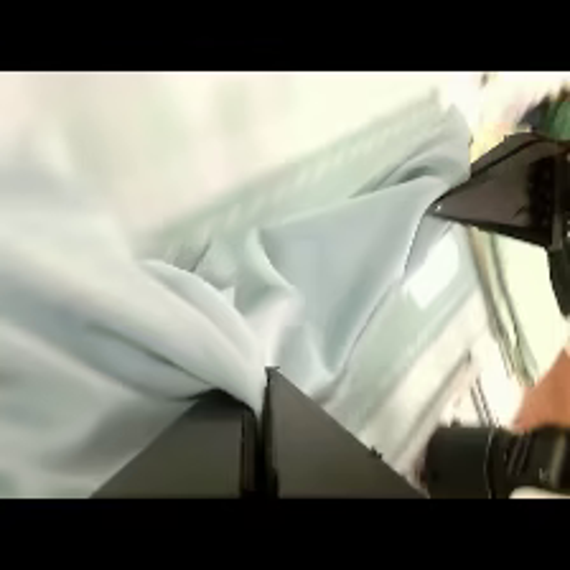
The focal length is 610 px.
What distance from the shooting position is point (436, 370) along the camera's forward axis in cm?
74.1

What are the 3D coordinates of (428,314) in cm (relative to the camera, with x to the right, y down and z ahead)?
(19.9, 2.4, 74.4)

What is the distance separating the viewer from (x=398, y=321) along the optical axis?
693mm

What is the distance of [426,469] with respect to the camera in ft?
2.25

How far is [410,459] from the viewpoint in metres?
0.68

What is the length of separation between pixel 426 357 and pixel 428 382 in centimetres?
3.0

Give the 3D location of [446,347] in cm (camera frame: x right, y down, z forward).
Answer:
(22.7, 6.6, 76.7)

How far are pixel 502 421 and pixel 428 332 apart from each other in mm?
220

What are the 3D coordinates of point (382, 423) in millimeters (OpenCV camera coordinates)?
(124, 136, 647)

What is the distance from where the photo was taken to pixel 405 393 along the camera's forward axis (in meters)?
0.69

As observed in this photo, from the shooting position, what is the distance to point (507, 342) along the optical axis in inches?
35.28

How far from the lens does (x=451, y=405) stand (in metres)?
0.76

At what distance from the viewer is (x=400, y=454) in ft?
2.17

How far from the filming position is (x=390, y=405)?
66.1 centimetres
